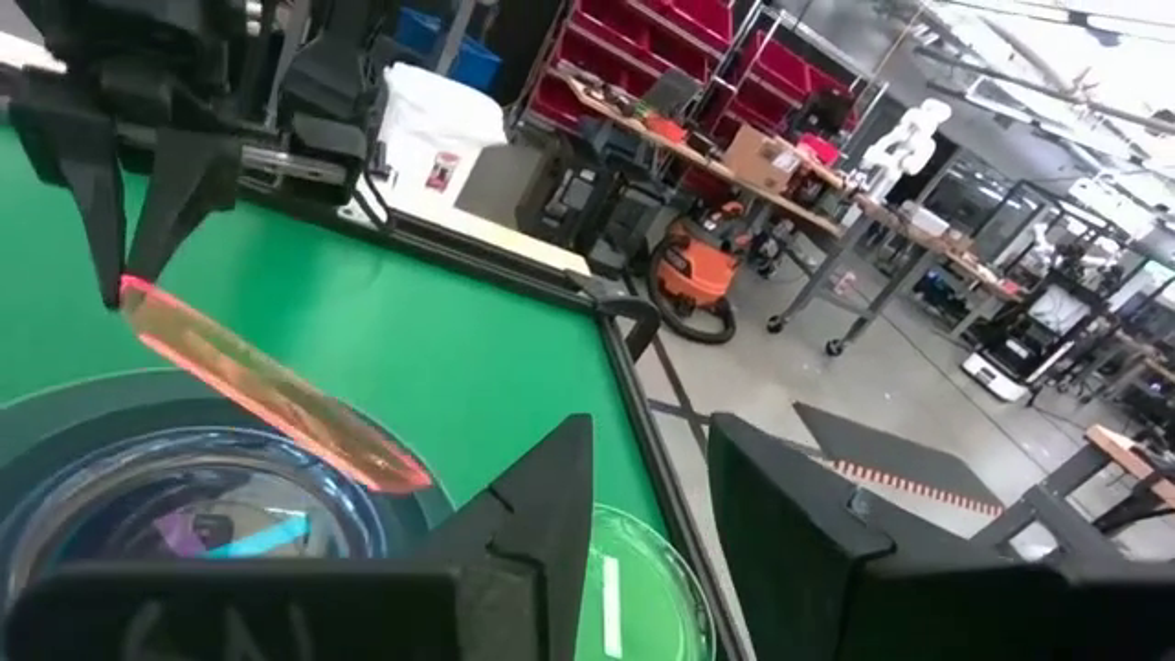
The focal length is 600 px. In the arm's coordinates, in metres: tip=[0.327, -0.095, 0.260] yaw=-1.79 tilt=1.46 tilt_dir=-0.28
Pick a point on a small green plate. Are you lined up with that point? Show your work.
Small green plate: pixel (634, 588)
Going straight down, the gripper lands: below the image
Offset right in the image ~ 0.161 m
Offset up in the image ~ 0.214 m
Image right, in the arm's axes = (cos(yaw), sin(yaw)) = (cos(-1.79), sin(-1.79)) = (-0.217, -0.976)
Image up, in the arm's axes = (-sin(yaw), cos(yaw)) = (0.976, -0.217)
Move = offset right * image right + offset up * image up = 0.161 * (-0.217, -0.976) + 0.214 * (0.976, -0.217) = (0.174, -0.204) m
New position = tip + move = (0.327, -0.095) + (0.174, -0.204) = (0.501, -0.299) m
Length of the move = sqrt(0.174**2 + (-0.204)**2) = 0.268 m
Lined up (within 0.02 m)? 0.268 >= 0.02, so no
